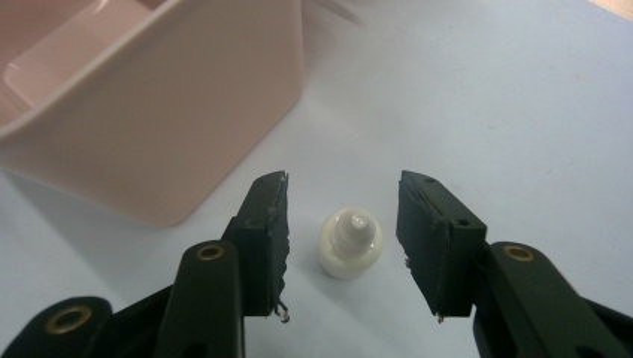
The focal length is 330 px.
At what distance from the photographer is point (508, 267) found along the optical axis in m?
0.063

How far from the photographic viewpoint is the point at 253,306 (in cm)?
7.4

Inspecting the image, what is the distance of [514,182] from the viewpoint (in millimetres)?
214

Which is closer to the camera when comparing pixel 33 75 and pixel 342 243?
pixel 342 243

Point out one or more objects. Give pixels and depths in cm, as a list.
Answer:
- box [170,112]: 13.8 cm
- bottle [351,243]: 13.3 cm

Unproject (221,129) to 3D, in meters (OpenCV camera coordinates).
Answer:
(-0.051, -0.027, 0.177)

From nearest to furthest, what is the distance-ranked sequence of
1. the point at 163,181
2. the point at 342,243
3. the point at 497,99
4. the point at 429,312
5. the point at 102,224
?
the point at 342,243 < the point at 163,181 < the point at 429,312 < the point at 102,224 < the point at 497,99

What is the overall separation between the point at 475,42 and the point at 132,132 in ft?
0.834

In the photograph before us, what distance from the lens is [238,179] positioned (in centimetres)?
21.9

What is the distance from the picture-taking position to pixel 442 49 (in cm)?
25.4

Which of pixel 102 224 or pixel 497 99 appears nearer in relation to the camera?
pixel 102 224

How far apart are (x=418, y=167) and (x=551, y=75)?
132mm

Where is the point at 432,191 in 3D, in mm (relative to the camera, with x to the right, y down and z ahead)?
(32, 4, 88)

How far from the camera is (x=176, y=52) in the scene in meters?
0.120

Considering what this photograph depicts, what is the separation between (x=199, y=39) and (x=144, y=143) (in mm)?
49

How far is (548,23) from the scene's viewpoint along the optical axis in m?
0.262

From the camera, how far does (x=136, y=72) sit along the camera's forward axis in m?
0.111

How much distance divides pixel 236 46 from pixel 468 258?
12.7 cm
